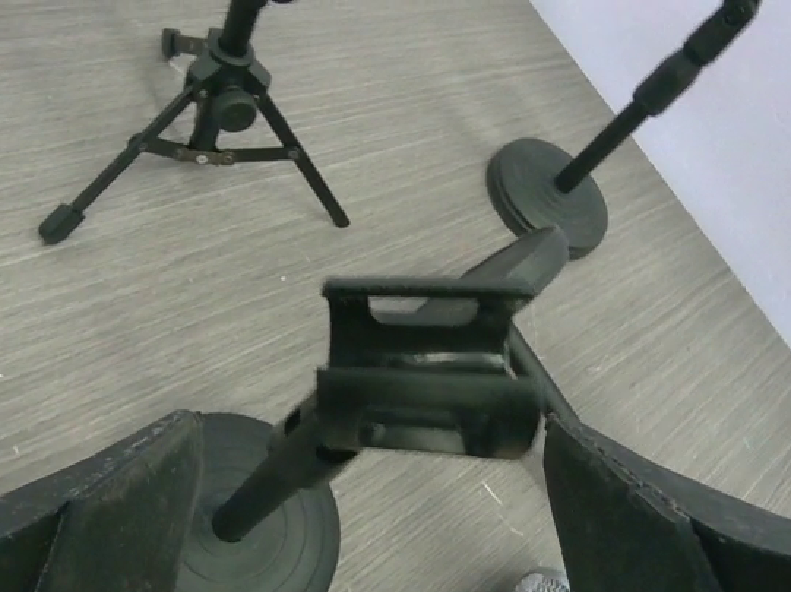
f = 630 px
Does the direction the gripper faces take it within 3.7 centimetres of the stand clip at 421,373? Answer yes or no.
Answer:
yes
